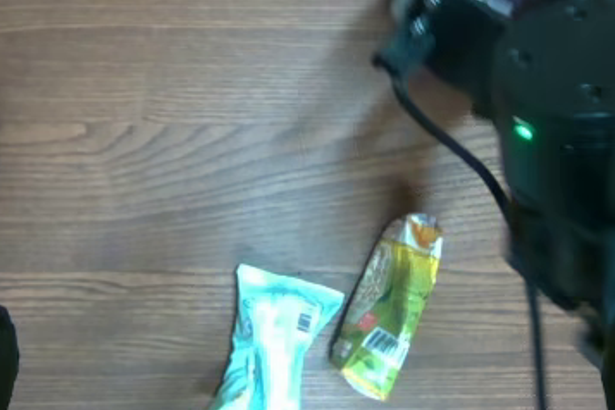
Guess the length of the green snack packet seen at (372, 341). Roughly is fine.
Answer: approximately 137 millimetres
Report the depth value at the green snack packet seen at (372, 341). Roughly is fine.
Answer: approximately 407 millimetres
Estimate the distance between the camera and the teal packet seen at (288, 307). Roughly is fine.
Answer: approximately 432 millimetres
